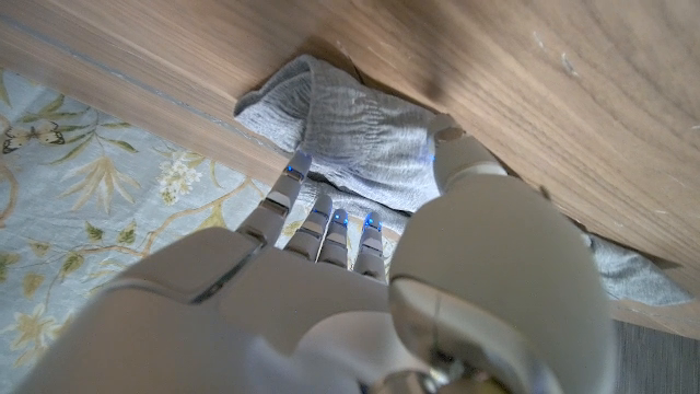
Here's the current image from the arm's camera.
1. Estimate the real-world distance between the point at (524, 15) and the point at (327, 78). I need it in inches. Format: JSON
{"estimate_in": 3.6}
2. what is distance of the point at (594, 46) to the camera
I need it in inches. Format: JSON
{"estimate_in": 3.6}
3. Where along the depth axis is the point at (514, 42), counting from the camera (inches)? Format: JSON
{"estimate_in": 3.9}
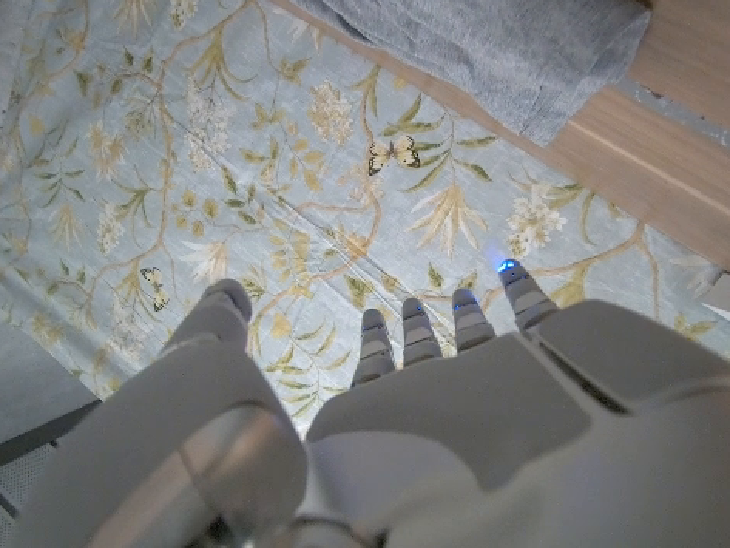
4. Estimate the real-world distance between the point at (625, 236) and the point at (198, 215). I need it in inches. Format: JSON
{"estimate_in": 27.5}
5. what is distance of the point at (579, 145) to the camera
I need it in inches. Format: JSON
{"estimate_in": 13.6}
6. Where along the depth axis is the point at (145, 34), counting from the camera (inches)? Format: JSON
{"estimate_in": 26.0}
